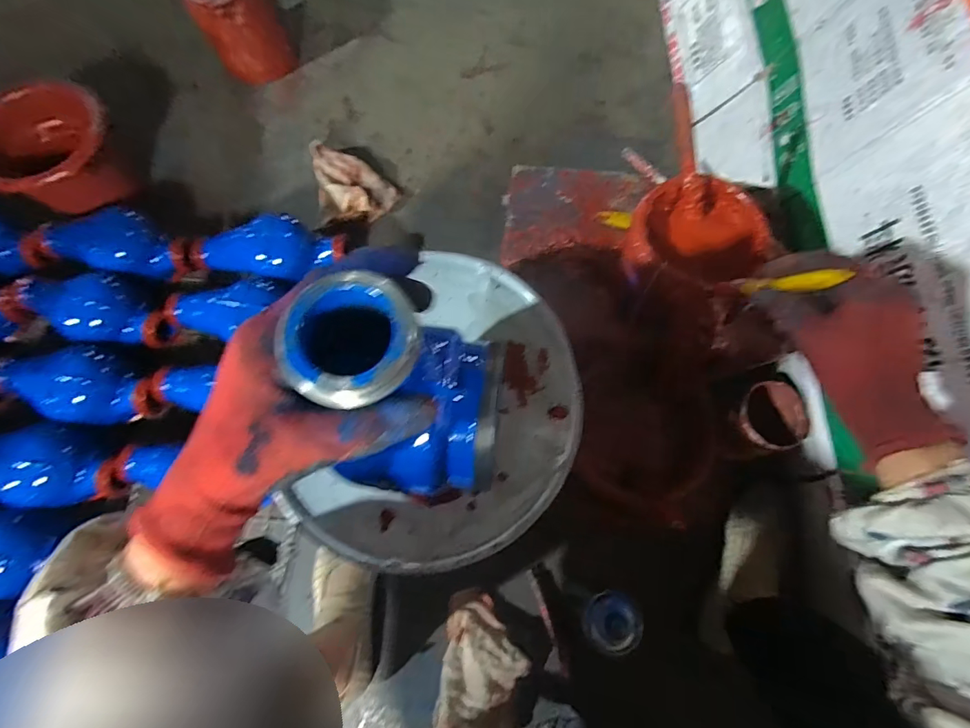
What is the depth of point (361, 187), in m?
0.795
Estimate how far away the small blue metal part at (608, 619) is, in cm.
50.0
